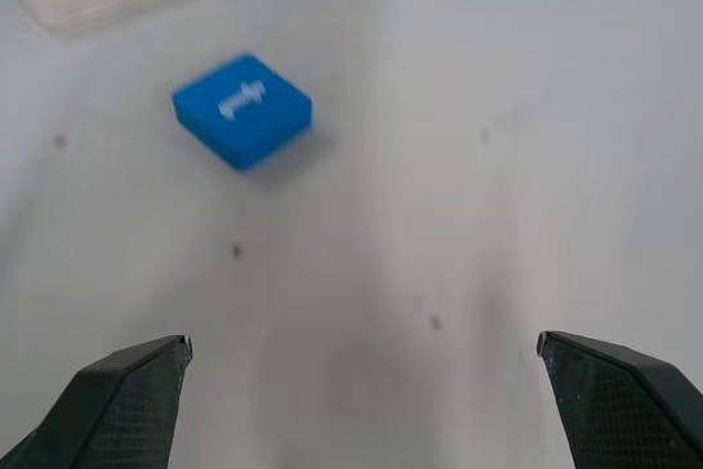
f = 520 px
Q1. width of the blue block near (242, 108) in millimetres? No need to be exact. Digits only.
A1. 35

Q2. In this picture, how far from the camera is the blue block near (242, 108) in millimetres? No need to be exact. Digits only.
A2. 169

